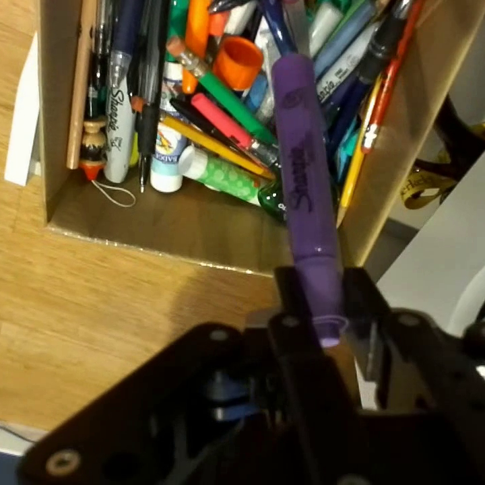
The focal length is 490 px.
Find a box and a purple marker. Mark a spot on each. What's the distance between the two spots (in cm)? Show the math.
Box: pixel (176, 228), depth: about 33.0 cm
Purple marker: pixel (307, 161), depth: about 17.8 cm
Gap in the image plane: about 6.7 cm
Depth gap = 33.0 - 17.8 = 15.2 cm
Straight-line distance = sqrt(gap in the image plane^2 + depth gap^2) = sqrt(6.7^2 + 15.2^2) = 16.6 cm
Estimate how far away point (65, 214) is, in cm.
31.1
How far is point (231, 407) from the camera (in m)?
0.122
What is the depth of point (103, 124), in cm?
30.5
